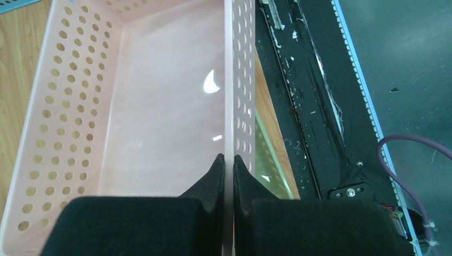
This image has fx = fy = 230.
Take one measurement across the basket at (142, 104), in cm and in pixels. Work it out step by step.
Actual span: about 21.1 cm
Edges: (23, 127), (254, 127)
Apparent span = 254 - 23 = 231 px
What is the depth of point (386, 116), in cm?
39.2
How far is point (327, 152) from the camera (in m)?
0.401
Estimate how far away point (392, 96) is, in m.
0.392
